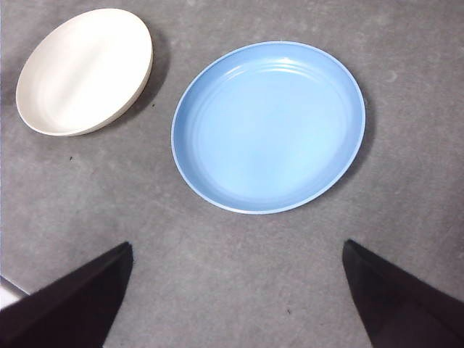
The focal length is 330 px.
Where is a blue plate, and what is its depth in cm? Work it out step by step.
Location: (269, 125)
Endpoints: (171, 127), (365, 127)
Span in pixels = 365 − 171 = 194 px
Real span ≈ 19.7 cm
Distance from the camera = focal length × real span ÷ span in pixels = 330 × 19.7 ÷ 194 = 33.5 cm
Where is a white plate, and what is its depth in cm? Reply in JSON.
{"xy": [84, 70], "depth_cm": 45.1}
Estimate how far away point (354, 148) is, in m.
0.304
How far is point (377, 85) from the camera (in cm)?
34.8
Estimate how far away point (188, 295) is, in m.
0.312
